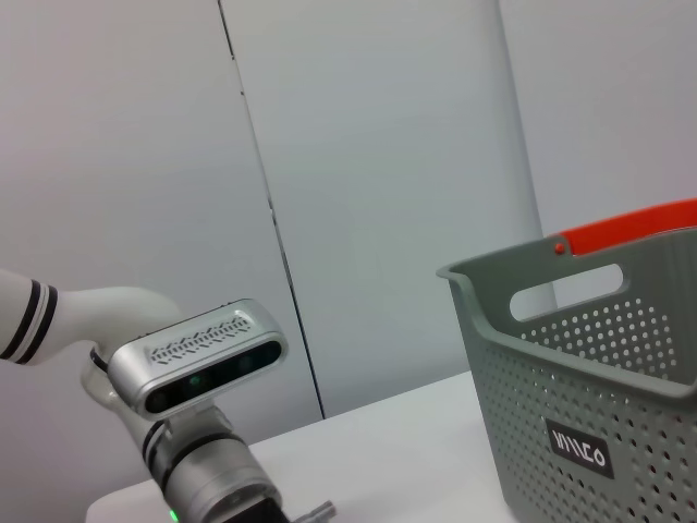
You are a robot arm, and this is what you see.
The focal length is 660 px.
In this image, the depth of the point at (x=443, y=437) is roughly 684 mm.
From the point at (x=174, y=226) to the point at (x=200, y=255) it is 49 mm.
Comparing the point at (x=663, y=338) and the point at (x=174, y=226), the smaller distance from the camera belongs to the point at (x=663, y=338).
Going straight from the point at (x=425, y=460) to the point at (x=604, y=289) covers 374 mm.
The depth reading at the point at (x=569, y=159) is 841 mm.
